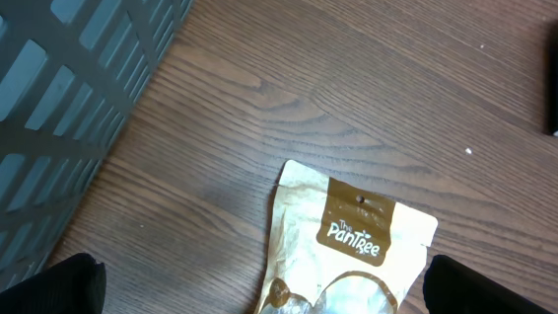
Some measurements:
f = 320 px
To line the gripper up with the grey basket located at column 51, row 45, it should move 7.1cm left and 5.9cm up.
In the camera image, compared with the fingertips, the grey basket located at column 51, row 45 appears higher.
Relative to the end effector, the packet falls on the right.
